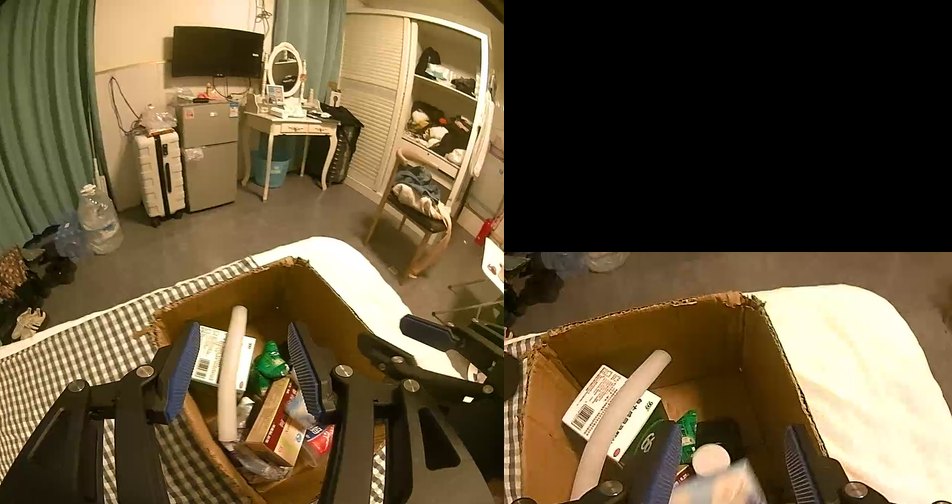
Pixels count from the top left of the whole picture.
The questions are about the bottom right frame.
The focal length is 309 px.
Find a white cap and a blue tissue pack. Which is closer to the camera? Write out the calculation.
White cap: pixel (711, 460), depth: about 25.1 cm
Blue tissue pack: pixel (717, 500), depth: about 22.7 cm
Depths: 22.7 < 25.1
Closer: blue tissue pack
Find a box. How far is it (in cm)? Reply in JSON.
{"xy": [654, 340], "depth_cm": 31.0}
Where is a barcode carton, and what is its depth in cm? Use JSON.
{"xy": [607, 400], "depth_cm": 27.7}
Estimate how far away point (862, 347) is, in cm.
44.6
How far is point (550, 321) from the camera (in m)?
1.190
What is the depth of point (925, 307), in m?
1.320
